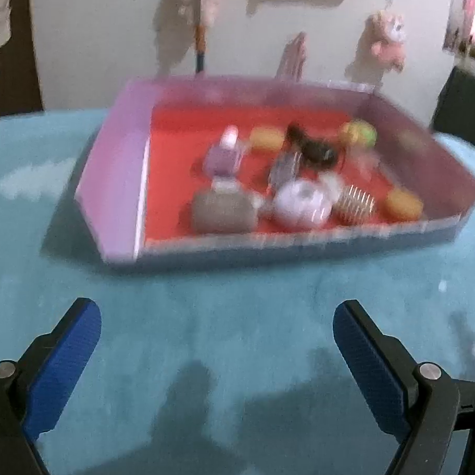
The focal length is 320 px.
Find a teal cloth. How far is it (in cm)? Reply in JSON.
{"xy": [217, 300], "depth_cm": 20.3}
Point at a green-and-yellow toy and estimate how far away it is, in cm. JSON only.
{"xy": [360, 135], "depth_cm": 33.3}
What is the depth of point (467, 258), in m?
0.23
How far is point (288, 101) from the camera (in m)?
0.37
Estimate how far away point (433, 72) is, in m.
1.11
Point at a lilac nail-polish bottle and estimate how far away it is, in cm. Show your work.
Location: (224, 157)
Opposite edges: (209, 147), (242, 159)
Size in pixels = sqrt((242 - 209)**2 + (159 - 147)**2) = 35 px
Physical size ~ 3.4 cm
Distance from the camera = focal length * physical size / size in pixels = 320 * 3.4 / 35 = 31.1 cm
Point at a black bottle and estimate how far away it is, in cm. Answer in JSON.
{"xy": [314, 147], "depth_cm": 32.5}
